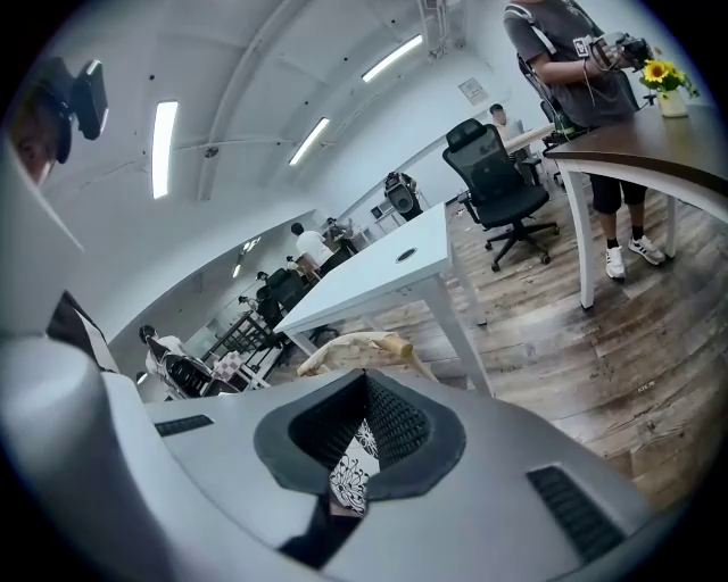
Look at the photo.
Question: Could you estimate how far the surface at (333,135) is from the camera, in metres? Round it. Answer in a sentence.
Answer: In this image, the depth of the surface at (333,135) is roughly 3.43 m.

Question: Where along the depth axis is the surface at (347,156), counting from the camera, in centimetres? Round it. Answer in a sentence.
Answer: The distance between the lens and the surface at (347,156) is 378 cm.

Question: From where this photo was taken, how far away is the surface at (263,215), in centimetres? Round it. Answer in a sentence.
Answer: The surface at (263,215) is at a depth of 363 cm.

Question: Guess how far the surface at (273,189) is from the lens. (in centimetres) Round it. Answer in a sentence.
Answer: The surface at (273,189) is at a depth of 400 cm.

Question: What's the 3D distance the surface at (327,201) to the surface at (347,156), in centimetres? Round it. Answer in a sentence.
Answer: Going straight from the surface at (327,201) to the surface at (347,156) covers 144 cm.

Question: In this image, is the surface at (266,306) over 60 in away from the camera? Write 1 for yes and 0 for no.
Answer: 1

